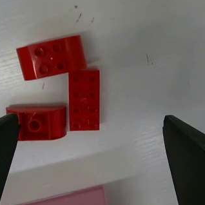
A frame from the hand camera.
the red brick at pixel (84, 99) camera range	26cm
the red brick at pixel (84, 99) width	3cm
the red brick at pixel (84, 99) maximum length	6cm
